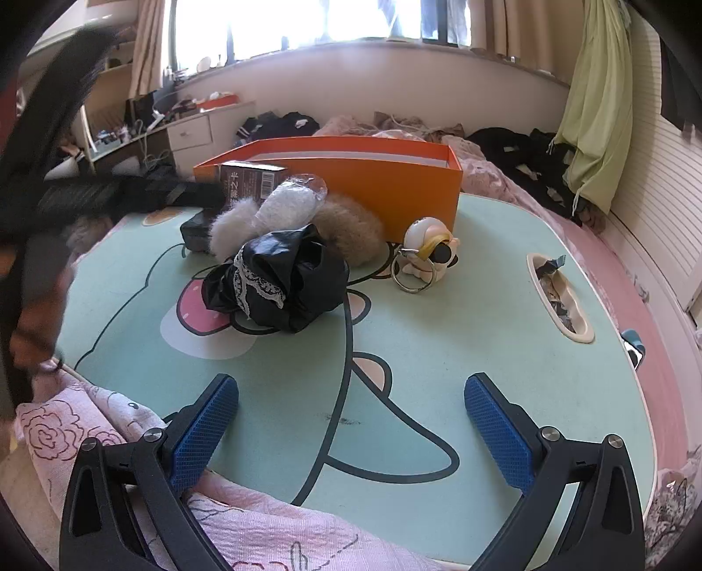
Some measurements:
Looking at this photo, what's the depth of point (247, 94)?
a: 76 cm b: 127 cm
b
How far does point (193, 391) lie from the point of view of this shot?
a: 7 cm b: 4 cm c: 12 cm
c
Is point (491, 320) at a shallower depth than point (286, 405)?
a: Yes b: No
b
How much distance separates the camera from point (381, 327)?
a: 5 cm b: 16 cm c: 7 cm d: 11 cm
b
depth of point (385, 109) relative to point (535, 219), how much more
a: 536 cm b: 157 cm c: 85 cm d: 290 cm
c
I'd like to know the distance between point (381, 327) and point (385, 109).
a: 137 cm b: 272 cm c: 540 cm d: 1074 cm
a
